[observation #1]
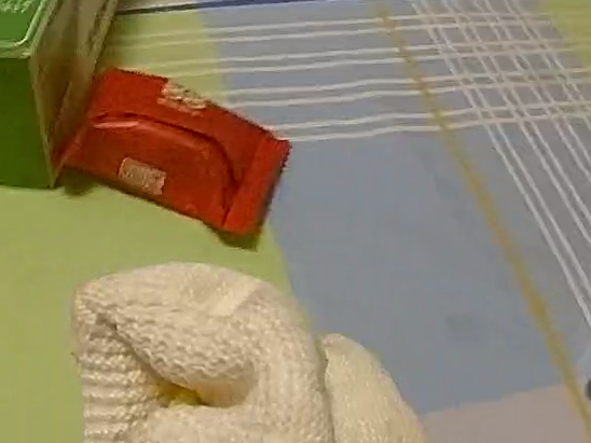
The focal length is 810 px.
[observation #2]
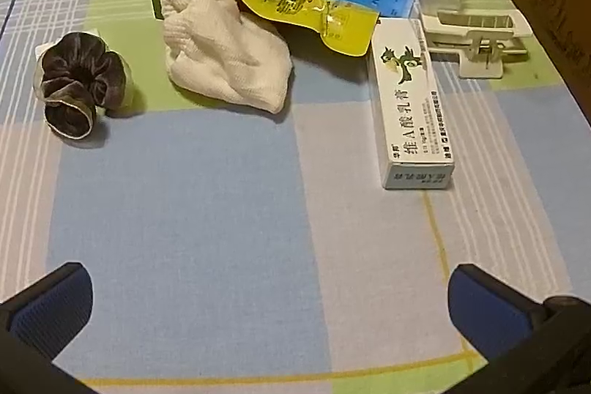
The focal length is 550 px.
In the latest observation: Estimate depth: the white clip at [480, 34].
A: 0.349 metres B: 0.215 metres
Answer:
A: 0.349 metres
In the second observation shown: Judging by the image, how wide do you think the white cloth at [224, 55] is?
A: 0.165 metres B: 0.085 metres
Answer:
B: 0.085 metres
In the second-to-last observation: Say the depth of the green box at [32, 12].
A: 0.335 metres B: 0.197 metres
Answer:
B: 0.197 metres
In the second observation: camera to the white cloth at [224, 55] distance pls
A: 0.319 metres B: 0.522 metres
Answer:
A: 0.319 metres
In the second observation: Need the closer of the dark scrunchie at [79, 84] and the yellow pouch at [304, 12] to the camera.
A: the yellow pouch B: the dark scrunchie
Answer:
B: the dark scrunchie
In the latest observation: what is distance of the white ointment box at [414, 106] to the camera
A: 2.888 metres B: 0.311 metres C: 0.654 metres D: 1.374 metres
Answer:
B: 0.311 metres
